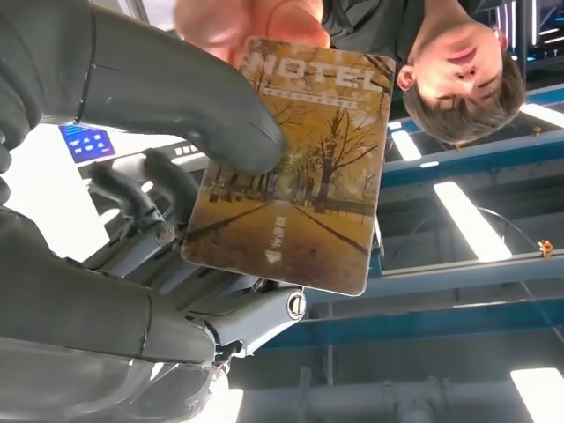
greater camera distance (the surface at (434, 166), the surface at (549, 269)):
The surface at (434, 166).
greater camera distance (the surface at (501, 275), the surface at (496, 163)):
The surface at (496, 163).
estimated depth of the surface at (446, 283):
8.4 feet.
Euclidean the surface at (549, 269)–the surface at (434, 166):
7.3 feet.
